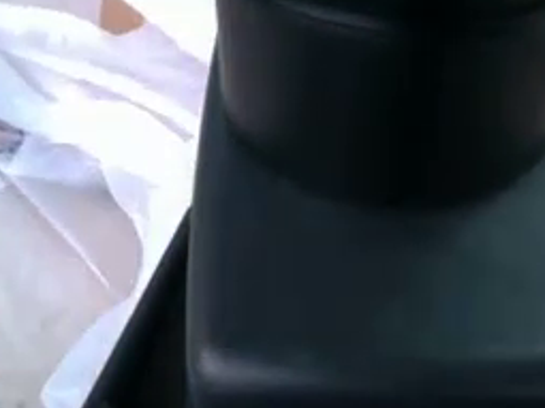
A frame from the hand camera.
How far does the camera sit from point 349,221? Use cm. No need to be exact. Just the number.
7
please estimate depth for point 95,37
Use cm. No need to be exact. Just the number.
36
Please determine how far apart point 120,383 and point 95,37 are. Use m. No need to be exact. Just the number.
0.31
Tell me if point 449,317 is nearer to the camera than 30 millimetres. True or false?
false
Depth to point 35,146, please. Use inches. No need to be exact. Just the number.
14
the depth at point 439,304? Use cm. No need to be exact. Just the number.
6
